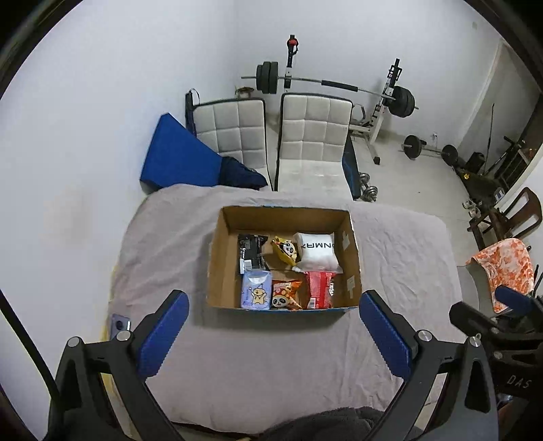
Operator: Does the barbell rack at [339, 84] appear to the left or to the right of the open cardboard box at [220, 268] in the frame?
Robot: right
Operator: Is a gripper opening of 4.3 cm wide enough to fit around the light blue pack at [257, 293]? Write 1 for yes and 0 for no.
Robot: 0
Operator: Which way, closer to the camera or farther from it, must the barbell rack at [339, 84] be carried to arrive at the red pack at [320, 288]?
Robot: closer
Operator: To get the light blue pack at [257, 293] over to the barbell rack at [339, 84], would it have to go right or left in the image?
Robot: right
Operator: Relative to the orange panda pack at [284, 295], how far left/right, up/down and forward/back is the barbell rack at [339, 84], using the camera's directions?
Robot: 54.9 cm to the right / 142.2 cm up / 97.6 cm forward
